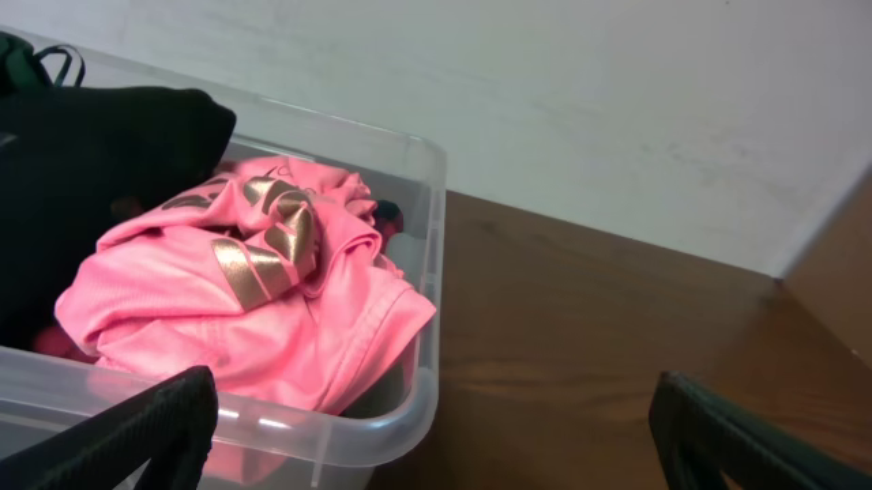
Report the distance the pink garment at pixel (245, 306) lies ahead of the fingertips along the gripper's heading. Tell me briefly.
6.2 centimeters ahead.

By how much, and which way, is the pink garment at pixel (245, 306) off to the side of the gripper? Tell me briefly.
6.7 centimeters to the left, more or less.

